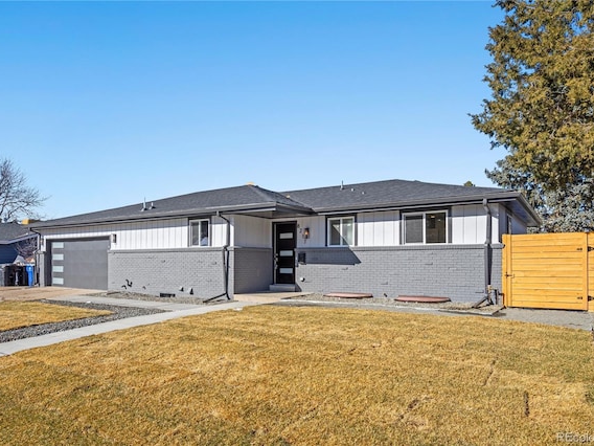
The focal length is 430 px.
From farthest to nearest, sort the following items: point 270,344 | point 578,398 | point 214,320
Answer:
1. point 214,320
2. point 270,344
3. point 578,398

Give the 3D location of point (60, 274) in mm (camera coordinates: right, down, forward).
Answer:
(-10996, 2403, 19764)

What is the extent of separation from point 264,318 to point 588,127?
7551 millimetres

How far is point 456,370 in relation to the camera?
214 inches

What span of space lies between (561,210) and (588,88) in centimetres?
2026

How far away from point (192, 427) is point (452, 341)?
455cm

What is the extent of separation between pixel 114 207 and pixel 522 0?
17883 millimetres

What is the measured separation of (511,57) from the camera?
1006 centimetres

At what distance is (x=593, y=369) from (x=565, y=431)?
2301 millimetres

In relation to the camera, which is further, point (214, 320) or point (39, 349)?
point (214, 320)

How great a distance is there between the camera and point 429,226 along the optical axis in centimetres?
1268

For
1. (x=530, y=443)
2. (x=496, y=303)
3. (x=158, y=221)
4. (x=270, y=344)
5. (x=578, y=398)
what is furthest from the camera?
(x=158, y=221)

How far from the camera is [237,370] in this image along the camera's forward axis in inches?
221

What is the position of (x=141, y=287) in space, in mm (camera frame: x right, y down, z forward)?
(-5913, 2448, 16258)

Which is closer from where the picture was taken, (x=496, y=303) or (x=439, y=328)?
(x=439, y=328)

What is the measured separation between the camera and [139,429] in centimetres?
396

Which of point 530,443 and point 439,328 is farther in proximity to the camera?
point 439,328

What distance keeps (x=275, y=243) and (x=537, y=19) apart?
10126 mm

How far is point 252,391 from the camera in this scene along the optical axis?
4820 mm

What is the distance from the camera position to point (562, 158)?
8.79 m

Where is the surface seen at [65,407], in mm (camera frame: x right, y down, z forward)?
(-2469, 1967, 4539)

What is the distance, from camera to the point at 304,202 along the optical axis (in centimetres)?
1558

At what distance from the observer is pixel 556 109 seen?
9.22 metres
